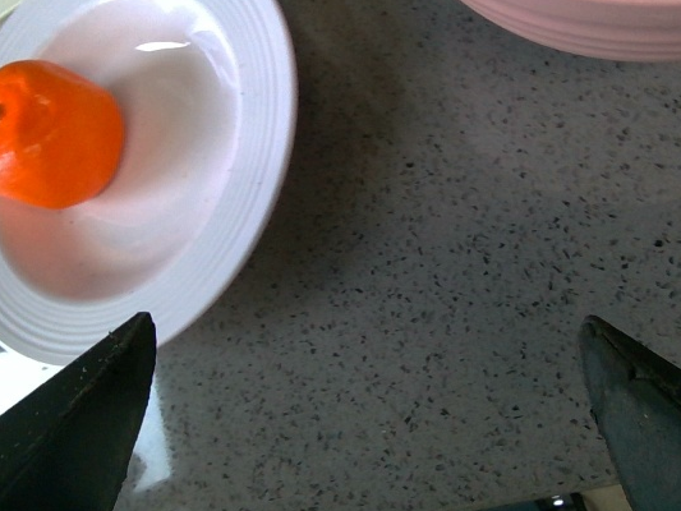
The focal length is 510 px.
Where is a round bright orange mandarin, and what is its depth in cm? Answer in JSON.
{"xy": [41, 125], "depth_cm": 23.1}
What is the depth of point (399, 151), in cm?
22.0
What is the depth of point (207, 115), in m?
0.25
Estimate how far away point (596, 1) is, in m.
0.10
